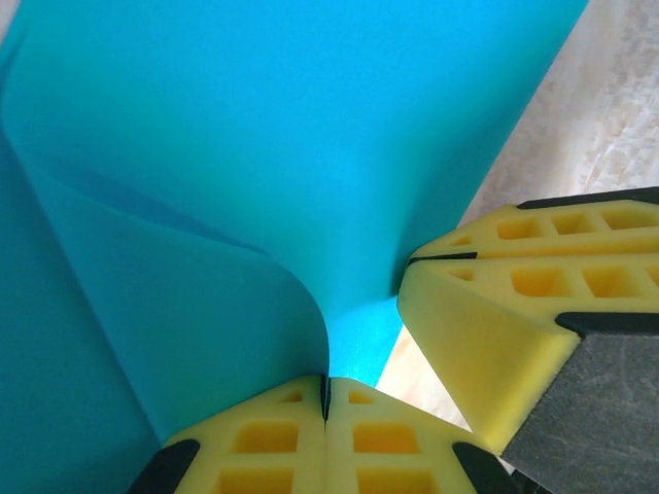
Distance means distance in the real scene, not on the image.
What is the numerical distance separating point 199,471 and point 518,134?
125mm

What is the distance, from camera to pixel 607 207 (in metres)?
0.098

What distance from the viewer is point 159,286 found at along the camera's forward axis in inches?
2.25

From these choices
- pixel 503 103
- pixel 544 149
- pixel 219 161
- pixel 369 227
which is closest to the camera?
pixel 219 161

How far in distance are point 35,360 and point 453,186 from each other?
3.76 inches

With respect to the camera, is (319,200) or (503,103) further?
(503,103)

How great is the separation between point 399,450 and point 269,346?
0.030 metres

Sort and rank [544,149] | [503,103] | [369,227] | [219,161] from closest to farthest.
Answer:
[219,161]
[369,227]
[503,103]
[544,149]

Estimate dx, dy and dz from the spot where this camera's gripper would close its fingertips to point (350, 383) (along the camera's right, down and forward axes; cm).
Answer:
(0.5, -0.6, -0.8)

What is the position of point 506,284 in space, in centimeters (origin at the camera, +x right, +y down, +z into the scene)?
(3.7, 0.7, 8.1)

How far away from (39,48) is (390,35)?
0.055m

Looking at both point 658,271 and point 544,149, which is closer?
point 658,271

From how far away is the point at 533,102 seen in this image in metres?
0.126

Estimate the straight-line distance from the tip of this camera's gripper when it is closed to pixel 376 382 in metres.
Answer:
0.026

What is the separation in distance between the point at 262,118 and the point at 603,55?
16.3 cm

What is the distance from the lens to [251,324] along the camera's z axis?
0.232 ft

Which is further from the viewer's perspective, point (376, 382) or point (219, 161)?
point (376, 382)

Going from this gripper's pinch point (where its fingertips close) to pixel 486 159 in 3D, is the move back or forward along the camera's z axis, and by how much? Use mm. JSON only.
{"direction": "forward", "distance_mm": 22}

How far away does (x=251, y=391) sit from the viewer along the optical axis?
0.250 feet

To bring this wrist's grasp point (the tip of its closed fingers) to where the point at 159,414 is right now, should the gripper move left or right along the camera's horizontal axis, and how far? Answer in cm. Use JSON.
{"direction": "left", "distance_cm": 2.6}

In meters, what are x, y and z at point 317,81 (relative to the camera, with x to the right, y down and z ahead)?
(-0.001, -0.027, 0.066)

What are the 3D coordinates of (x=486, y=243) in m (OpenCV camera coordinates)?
(0.039, -0.002, 0.096)

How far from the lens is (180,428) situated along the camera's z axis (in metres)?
0.065

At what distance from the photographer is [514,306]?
74 mm

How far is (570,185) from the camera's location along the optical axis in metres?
0.184

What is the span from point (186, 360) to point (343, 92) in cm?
5.2

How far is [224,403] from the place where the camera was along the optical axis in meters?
0.072
